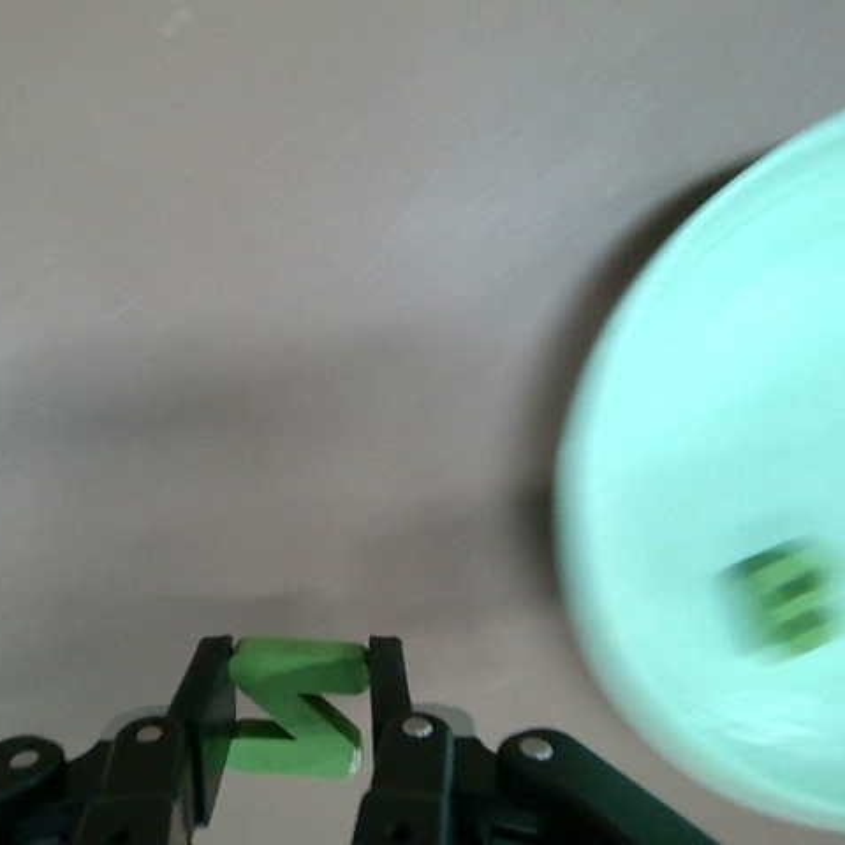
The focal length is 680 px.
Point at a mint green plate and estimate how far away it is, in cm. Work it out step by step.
Pixel: (729, 488)
Opposite edges: (729, 185), (729, 794)
Size in pixels = 794 − 185 = 609 px
Physical size ≈ 17.0 cm
Depth = focal length × physical size ÷ size in pixels = 680 × 17.0 ÷ 609 = 19.0 cm
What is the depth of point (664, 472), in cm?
19.8
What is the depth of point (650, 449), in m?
0.197
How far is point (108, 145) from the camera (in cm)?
19.2
